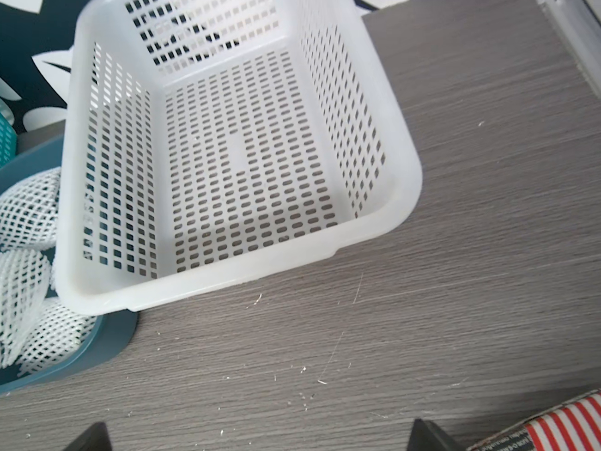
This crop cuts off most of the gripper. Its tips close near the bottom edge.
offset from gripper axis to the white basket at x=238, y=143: left by 0.036m, up by 0.039m
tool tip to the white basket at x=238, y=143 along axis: 0.311m
